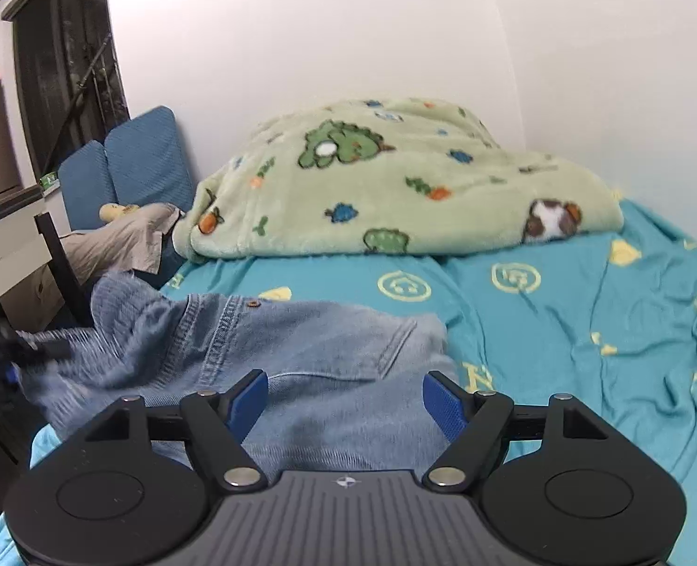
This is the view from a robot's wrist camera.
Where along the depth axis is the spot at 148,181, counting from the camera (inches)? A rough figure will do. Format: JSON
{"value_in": 43}
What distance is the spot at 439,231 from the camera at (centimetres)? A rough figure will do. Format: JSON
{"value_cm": 51}
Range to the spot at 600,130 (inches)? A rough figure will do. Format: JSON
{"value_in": 24}
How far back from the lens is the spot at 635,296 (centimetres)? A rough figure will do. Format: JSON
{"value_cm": 29}
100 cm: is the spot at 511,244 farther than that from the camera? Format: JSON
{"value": false}
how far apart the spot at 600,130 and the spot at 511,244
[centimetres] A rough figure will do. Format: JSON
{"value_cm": 51}
